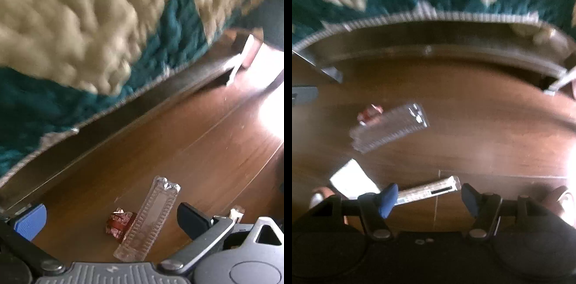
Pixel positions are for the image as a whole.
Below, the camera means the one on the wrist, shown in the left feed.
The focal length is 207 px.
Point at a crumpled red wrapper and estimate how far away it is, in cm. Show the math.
Location: (120, 221)
Edge pixels: (109, 218), (128, 229)
Size in the image = sqrt((128 - 109)^2 + (229 - 218)^2) = 22 px
Actual size: about 3.8 cm
Depth = focal length * actual size / size in the image = 207 * 3.8 / 22 = 35.8 cm
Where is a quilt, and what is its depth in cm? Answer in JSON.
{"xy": [37, 55], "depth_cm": 9.8}
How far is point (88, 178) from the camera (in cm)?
39.8
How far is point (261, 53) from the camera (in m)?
0.470
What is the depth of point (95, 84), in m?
0.143
